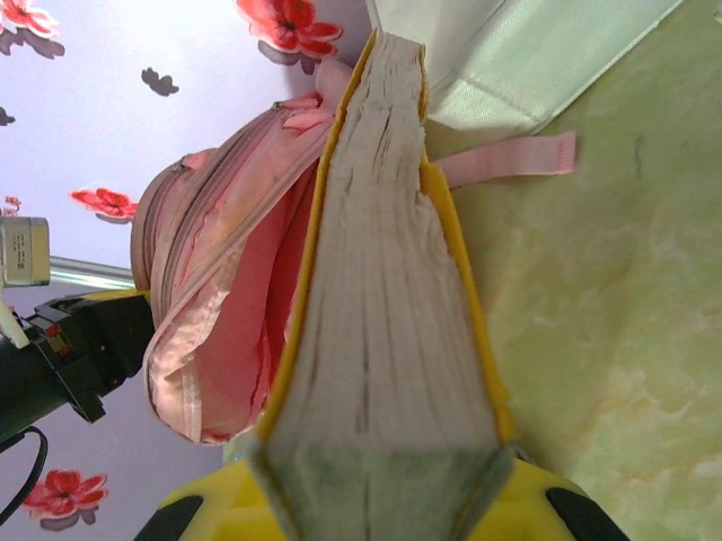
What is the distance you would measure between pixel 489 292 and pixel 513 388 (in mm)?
69

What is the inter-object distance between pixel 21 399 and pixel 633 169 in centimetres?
37.4

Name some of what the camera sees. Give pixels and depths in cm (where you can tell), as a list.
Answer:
- yellow book (378, 317)
- loose strap (508, 158): 31.3 cm

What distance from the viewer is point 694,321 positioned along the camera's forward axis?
8.03 inches

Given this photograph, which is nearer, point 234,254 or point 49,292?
point 234,254

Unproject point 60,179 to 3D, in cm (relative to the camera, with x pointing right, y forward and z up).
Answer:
(-45.3, 64.8, 13.7)

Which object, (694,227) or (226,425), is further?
(226,425)

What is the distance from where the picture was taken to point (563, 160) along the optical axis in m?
0.281

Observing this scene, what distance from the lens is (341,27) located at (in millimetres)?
492

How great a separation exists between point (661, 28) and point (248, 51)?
1.371 ft

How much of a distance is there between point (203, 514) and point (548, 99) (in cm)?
29.6

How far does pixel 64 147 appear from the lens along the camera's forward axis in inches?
23.55

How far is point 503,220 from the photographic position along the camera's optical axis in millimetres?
315

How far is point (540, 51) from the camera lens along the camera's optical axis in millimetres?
246

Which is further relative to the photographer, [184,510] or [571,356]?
[571,356]

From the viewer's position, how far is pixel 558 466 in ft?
0.807

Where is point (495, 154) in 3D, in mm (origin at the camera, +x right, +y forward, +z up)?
(96, 320, 85)

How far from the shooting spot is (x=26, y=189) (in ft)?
2.160
